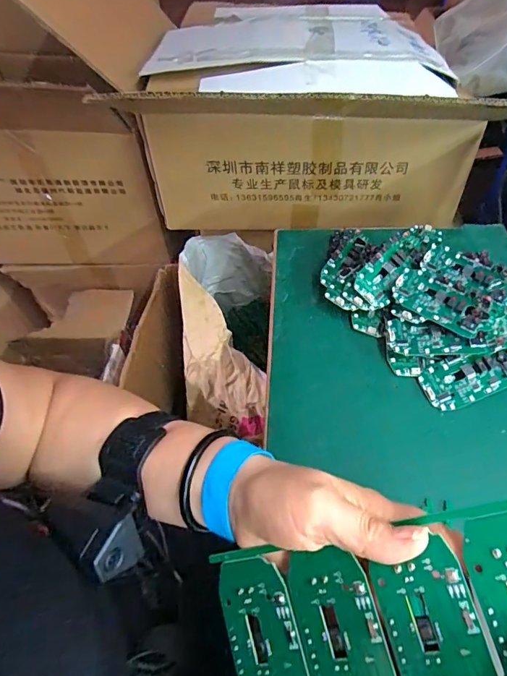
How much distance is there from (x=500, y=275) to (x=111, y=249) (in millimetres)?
715

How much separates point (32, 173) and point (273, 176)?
0.397 meters

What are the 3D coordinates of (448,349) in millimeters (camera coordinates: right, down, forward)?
(180, 9, 364)

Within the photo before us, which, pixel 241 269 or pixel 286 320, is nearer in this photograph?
pixel 286 320

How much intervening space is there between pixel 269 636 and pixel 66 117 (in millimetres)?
658

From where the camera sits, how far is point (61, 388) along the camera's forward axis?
0.353m

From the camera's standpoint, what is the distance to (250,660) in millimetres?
261

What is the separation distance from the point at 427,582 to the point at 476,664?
0.037 metres

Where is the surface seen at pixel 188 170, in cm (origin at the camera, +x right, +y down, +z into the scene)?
(-9.4, -25.1, 60.7)

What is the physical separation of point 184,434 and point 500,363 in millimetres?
281

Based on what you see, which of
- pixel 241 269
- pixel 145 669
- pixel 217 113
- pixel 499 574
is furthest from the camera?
pixel 241 269

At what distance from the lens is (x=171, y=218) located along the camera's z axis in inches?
26.91

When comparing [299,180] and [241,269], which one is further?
[241,269]

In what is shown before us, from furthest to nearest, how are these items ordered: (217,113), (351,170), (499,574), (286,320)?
(351,170)
(217,113)
(286,320)
(499,574)

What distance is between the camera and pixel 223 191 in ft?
2.089

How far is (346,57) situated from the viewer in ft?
1.621

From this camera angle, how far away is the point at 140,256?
2.838 ft

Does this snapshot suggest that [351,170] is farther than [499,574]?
Yes

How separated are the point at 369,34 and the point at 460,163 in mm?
245

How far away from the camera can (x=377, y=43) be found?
0.527m

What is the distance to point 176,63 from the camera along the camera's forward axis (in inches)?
20.80

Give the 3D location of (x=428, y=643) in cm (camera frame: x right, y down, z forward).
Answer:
(8.6, 14.5, 20.9)

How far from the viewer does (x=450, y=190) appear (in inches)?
23.89
